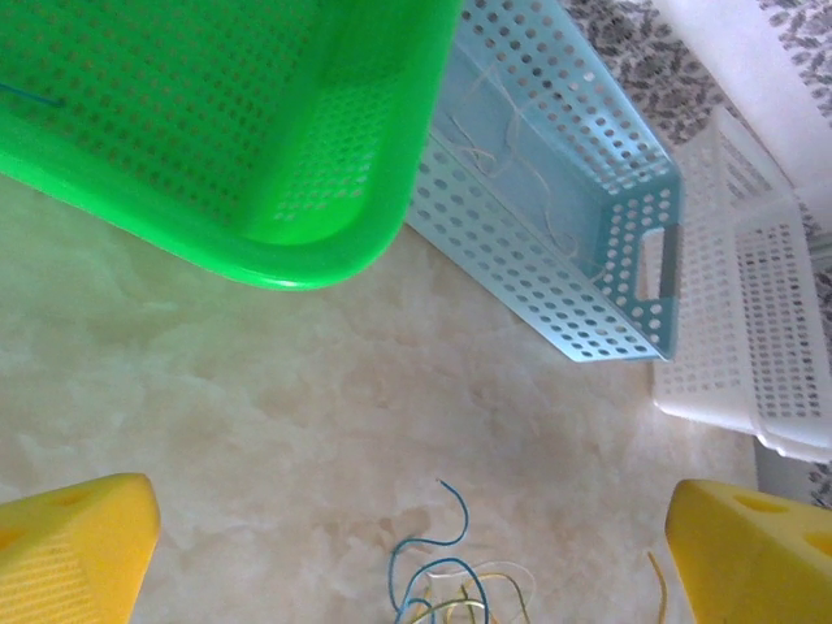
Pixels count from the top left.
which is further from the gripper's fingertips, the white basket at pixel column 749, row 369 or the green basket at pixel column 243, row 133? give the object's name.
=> The white basket.
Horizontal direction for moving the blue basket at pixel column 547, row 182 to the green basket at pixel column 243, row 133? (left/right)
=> Left.
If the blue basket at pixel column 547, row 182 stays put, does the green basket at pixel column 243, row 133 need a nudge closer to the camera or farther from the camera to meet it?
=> Farther.
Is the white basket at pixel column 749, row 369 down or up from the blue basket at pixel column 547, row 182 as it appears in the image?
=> Down.
